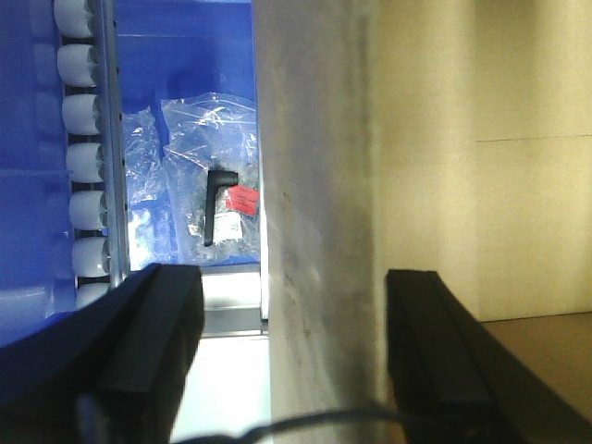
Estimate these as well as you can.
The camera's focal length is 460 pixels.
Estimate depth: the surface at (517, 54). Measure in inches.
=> 12.9 in
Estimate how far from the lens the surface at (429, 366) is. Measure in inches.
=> 3.1 in
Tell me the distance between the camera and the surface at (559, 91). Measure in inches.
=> 13.2 in
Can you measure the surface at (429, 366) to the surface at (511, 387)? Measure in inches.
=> 0.5 in
